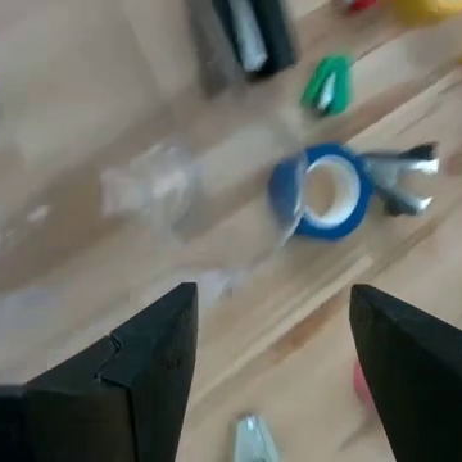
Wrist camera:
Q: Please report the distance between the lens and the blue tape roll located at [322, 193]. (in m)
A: 0.269
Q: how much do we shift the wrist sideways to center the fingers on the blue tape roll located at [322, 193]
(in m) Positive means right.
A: 0.046
